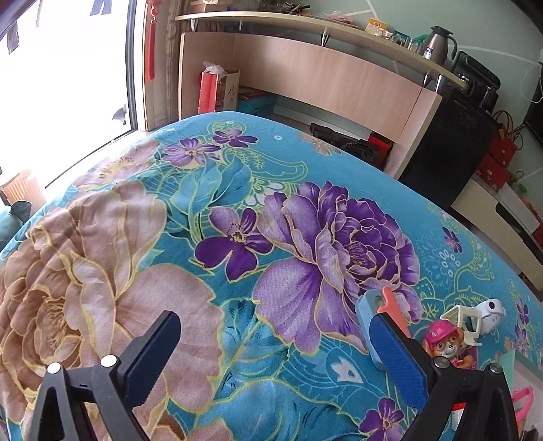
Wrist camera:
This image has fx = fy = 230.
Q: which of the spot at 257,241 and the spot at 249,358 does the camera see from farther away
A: The spot at 257,241
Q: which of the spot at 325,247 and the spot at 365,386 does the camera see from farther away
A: The spot at 325,247
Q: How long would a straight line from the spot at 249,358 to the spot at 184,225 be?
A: 4.8 in
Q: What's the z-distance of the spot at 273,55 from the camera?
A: 45.5 in
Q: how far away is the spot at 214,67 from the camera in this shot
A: 39.8 in
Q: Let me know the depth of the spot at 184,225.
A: 7.5 in
